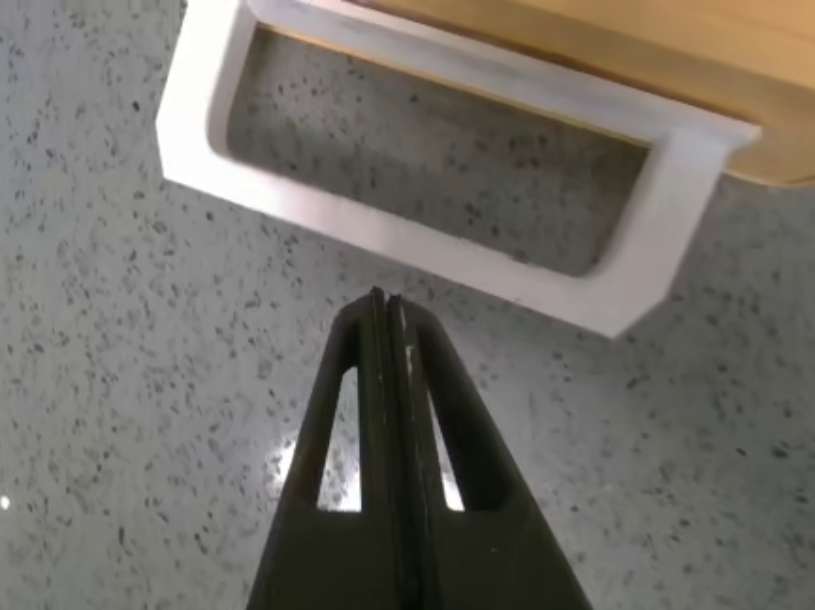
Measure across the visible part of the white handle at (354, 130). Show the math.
Physical span ≈ 14.5 cm
Edge pixels: (169, 74), (693, 234)
Span in pixels = √((693 − 169)² + (234 − 74)²) = 548 px
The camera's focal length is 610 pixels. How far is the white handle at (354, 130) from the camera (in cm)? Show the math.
Distance = focal length × physical span ÷ span in pixels = 610 × 14.5 ÷ 548 = 16.1 cm
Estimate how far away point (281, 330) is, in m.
0.219
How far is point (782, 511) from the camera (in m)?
0.195
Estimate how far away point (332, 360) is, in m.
0.115
